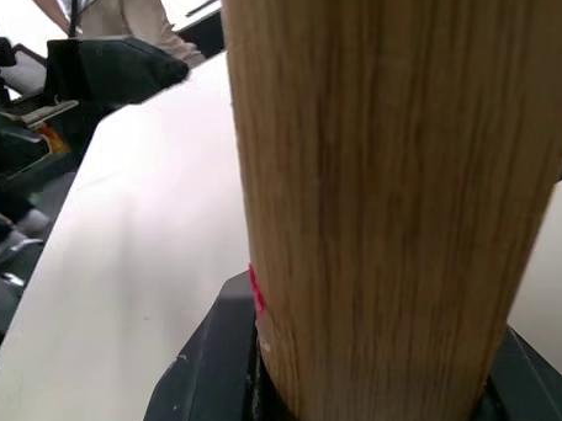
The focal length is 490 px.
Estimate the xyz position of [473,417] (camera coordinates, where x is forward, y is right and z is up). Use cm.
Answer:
(6.3, 2.6, -2.8)

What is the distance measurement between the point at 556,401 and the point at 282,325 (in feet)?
0.116

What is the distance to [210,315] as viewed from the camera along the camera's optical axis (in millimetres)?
72

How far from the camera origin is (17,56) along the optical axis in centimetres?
22.0

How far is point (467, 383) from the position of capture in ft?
0.193

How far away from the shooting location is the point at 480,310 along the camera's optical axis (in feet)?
0.177

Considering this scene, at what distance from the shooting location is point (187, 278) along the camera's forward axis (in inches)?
10.80

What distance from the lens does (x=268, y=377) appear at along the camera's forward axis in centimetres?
6.5

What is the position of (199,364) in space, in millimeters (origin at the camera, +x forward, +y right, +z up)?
(63, -11, -20)

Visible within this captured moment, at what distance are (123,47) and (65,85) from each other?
0.033 metres

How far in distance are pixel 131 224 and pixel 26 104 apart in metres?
0.171

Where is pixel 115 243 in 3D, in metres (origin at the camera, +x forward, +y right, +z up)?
(0.358, -0.121, -0.024)

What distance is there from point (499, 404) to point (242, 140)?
4.5 cm

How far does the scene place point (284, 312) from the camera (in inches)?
2.18

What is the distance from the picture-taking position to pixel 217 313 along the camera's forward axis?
0.072 metres

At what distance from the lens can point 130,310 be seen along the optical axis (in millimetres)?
277

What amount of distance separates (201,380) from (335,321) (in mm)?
19
